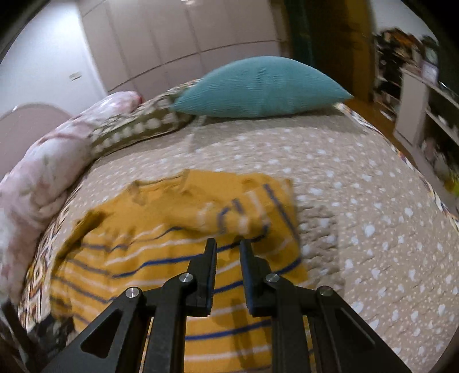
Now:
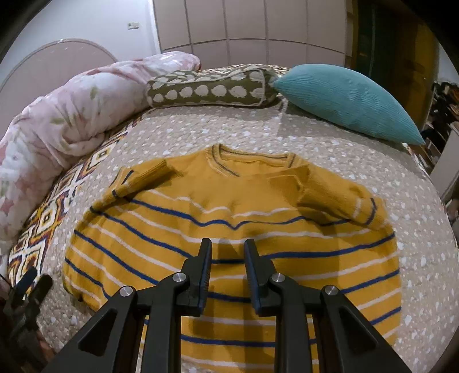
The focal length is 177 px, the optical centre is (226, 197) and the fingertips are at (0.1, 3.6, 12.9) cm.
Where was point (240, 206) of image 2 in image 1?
[137, 230]
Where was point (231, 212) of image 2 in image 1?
[129, 237]
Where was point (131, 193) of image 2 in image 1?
[79, 239]
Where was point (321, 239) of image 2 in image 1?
[181, 245]
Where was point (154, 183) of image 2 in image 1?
[92, 227]
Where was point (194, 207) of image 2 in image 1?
[106, 239]
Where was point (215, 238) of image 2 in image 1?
[117, 259]
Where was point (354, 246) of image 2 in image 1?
[228, 244]
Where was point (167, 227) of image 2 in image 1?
[96, 258]
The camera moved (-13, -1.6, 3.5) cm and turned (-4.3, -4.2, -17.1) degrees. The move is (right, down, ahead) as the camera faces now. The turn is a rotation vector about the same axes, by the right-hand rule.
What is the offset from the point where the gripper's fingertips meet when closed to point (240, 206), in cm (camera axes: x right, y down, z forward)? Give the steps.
Same point in image 1: (137, 230)
Lens distortion: too large to triangulate
Depth by eye ≈ 19.3 cm
Right of the camera = (x − centre x) × depth ÷ focal length = (240 − 226) × 19.3 ÷ 177 = 1.5 cm
Down from the camera = (y − centre y) × depth ÷ focal length = (206 − 197) × 19.3 ÷ 177 = 1.0 cm
From the fingertips = (right, down, depth) − fingertips = (1.5, 1.0, 19.3) − (0.1, 3.6, 12.9) = (1.4, -2.6, 6.4) cm
Between the fingers? no
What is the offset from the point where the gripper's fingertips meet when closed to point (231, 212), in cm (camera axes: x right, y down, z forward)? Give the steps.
Same point in image 1: (129, 237)
Lens distortion: too large to triangulate
Depth by eye ≈ 18.6 cm
Right of the camera = (x − centre x) × depth ÷ focal length = (231 − 226) × 18.6 ÷ 177 = 0.5 cm
Down from the camera = (y − centre y) × depth ÷ focal length = (212 − 197) × 18.6 ÷ 177 = 1.6 cm
From the fingertips = (right, down, depth) − fingertips = (0.5, 1.6, 18.6) − (0.1, 3.6, 12.9) = (0.4, -2.0, 5.7) cm
Between the fingers? no
